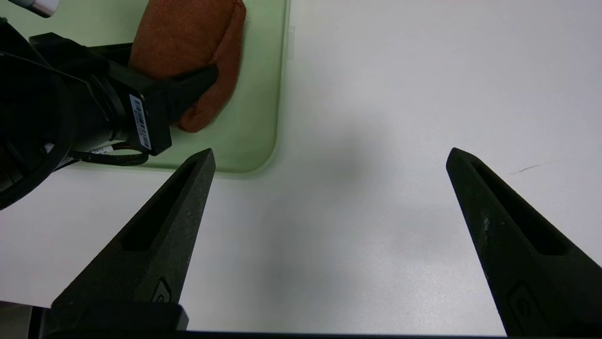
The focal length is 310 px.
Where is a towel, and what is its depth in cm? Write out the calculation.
Pixel: (188, 32)
Opposite edges: (130, 57), (239, 68)
Apparent size = √((239 − 130)² + (68 − 57)²) = 110 px
Actual size ≈ 8.4 cm
Distance = focal length × actual size ÷ apparent size = 310 × 8.4 ÷ 110 = 23.7 cm
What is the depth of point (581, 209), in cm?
22.6
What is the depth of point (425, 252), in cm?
24.2
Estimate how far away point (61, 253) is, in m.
0.299
